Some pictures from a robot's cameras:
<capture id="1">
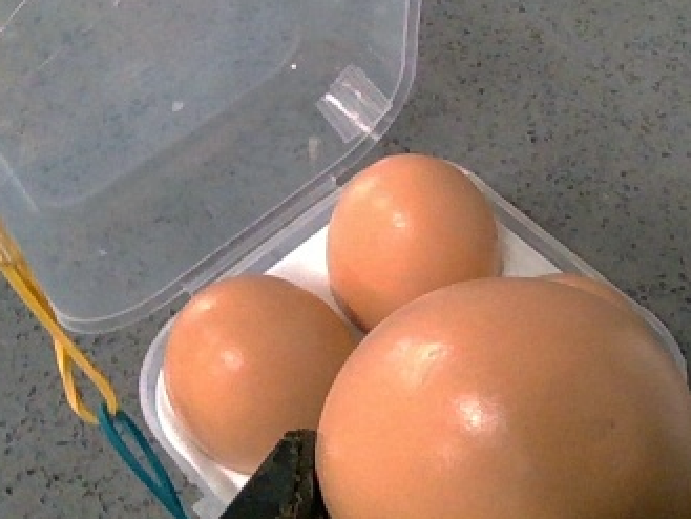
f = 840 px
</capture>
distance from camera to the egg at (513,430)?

78 millimetres.

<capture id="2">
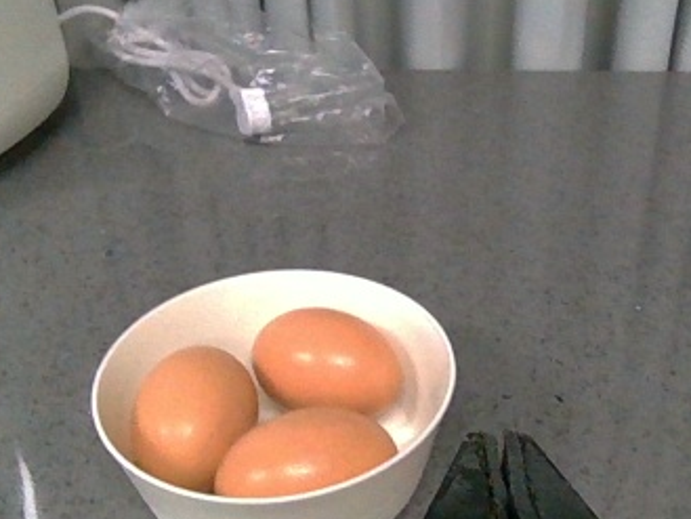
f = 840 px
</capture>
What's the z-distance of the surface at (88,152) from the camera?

557 millimetres.

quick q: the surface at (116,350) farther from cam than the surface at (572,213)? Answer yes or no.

No.

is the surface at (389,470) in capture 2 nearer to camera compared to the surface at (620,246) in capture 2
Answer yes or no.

Yes.

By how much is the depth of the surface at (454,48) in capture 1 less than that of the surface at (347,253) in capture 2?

141 millimetres.

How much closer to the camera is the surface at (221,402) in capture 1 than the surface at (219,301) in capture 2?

154 millimetres.

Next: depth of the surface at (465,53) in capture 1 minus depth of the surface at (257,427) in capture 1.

124 millimetres.

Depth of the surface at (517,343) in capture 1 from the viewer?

83 millimetres.

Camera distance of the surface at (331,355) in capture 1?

179 millimetres.

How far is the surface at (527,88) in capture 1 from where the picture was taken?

283 millimetres.

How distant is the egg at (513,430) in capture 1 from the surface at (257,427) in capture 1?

100 millimetres.

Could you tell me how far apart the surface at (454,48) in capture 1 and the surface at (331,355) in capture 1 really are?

157 millimetres.

